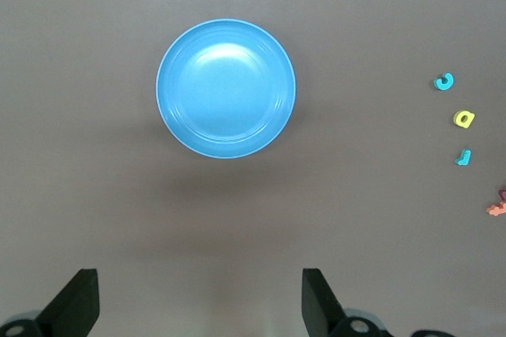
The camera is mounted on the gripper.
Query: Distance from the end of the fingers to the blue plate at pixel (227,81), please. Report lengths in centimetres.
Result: Close to 37.3cm.
